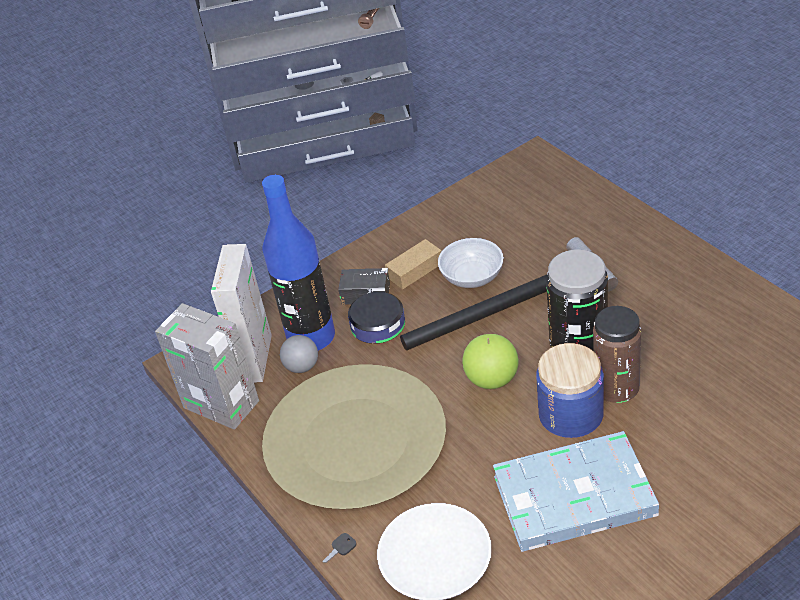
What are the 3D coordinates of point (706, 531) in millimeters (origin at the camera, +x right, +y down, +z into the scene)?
(385, 291, 1495)

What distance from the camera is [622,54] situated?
11.530ft

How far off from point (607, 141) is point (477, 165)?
35.9 cm

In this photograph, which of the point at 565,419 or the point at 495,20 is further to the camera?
the point at 495,20

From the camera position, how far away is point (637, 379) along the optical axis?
1.641 meters

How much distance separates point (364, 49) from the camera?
2.940 metres

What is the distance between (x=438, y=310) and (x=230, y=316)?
338mm

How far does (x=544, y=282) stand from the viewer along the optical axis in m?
1.820

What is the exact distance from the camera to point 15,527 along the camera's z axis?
251.7 centimetres

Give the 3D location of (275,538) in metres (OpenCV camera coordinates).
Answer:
(-0.253, 0.485, 2.416)

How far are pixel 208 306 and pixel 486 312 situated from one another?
129.4 centimetres

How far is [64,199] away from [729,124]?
1.844m

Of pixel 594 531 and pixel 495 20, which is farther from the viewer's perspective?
pixel 495 20

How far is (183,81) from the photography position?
369.9cm

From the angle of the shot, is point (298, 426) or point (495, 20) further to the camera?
point (495, 20)

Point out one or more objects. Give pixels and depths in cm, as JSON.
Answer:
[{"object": "box", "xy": [362, 283], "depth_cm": 185.1}]

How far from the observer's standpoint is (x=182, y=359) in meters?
1.653

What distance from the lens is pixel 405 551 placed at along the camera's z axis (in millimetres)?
1519
